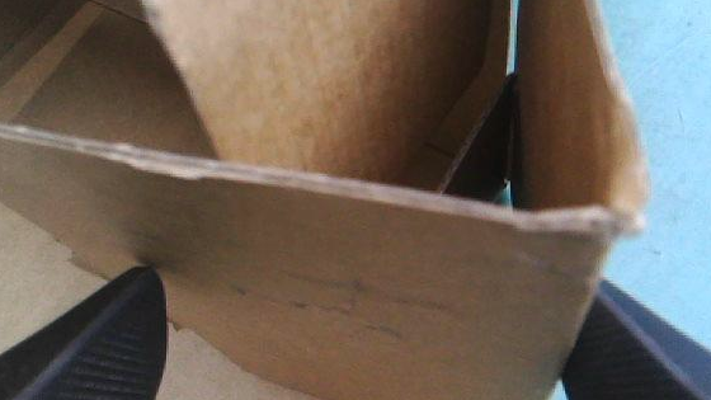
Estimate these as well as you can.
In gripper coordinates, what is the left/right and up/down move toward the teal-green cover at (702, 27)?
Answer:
Right: 15.7 cm and up: 2.3 cm.
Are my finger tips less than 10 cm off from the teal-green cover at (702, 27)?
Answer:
No.
